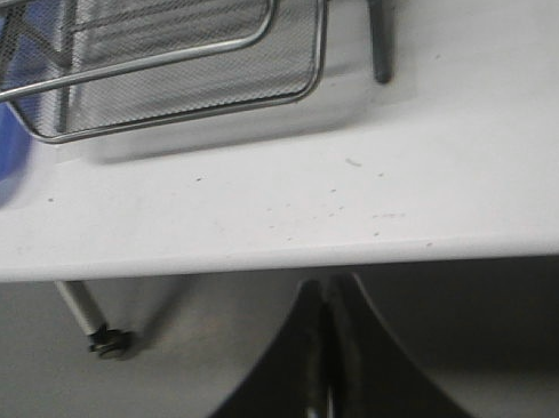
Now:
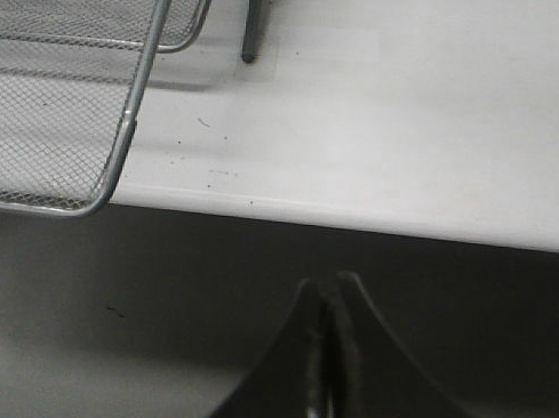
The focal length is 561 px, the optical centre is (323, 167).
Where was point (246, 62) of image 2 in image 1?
[382, 83]
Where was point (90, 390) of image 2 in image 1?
hidden
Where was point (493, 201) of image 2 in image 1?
out of view
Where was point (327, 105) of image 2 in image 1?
[488, 109]
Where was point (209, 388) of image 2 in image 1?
hidden
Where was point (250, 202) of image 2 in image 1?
[426, 243]
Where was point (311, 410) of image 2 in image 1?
on the gripper
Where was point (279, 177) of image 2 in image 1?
[451, 207]
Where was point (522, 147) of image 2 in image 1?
out of view
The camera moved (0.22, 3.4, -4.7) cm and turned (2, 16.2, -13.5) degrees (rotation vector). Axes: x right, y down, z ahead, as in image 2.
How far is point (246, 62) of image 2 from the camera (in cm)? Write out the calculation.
Match in image 1: (382, 83)
Lens distortion: small
With the camera's turn undone = (382, 83) rotated by (-2, -16.2, 13.5) degrees = (240, 100)
Disparity in y = 100 - 62 = 38 px
Pixels from centre = 100 - 167 = -67 px
Depth = (focal length * move down - pixels from centre * move ahead) / disparity = (561 * 3.4 - (-67) * (-4.7)) / 38 = (1907.4 - 314.9) / 38 = 1592.5 / 38 = 41.9 cm
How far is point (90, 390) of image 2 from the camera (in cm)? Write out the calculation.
Match in image 1: hidden, so can't triangulate
Depth by eye ≈ 100.9 cm
